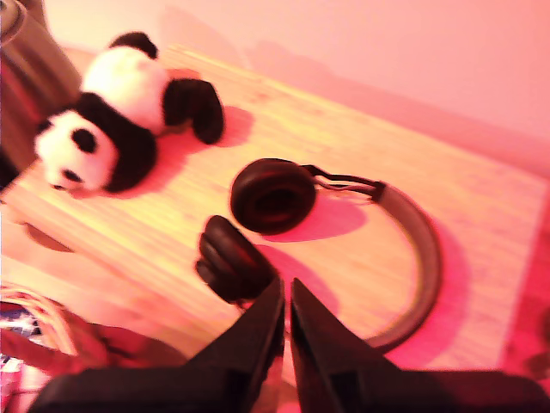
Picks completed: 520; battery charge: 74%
Is the spot at pixel [240, 367] less than 4 centimetres out from the lens? (yes/no)
=> no
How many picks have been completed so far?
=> 520 picks have been completed.
From where the camera stands, is the spot at pixel [244, 77] or the spot at pixel [205, 168] closer? Use a full sentence.
=> Between the spot at pixel [205, 168] and the spot at pixel [244, 77], the nearer to the camera turns out to be the spot at pixel [205, 168].
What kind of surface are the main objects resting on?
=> A light wooden tabletop
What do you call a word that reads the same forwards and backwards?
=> A palindrome
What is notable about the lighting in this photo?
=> The scene is bright and overexposed, with a strong pink-red tint.
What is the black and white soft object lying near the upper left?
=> A plush panda
How far into the scene is the headphones at [284, 207], counting from the camera? Use a full sentence.
=> The headphones at [284, 207] lie at roughly 32.6 centimetres from the camera.
